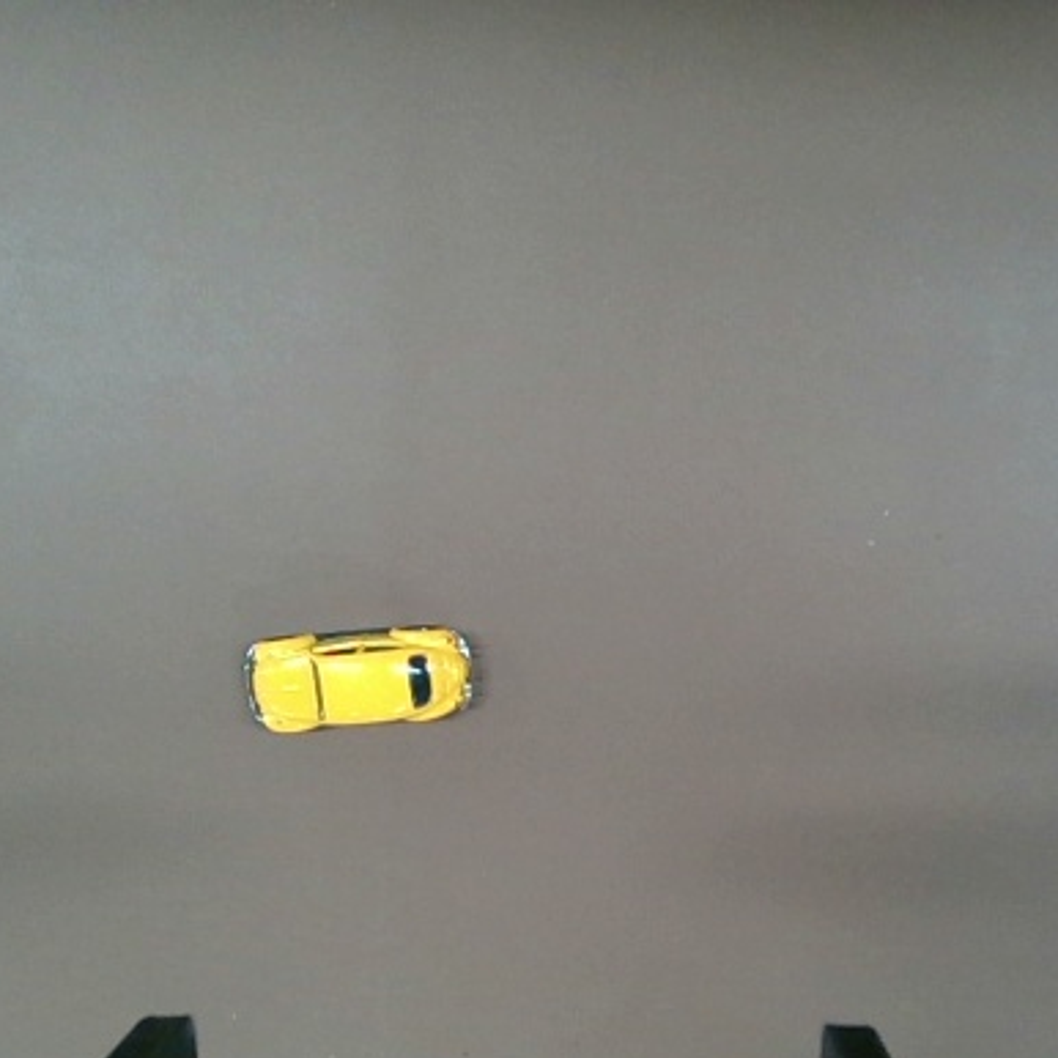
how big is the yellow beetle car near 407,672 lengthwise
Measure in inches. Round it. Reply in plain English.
I make the yellow beetle car near 407,672 about 4 inches.
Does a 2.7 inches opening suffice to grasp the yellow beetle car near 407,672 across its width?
Yes
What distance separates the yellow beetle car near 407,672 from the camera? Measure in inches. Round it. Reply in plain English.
20 inches, roughly.
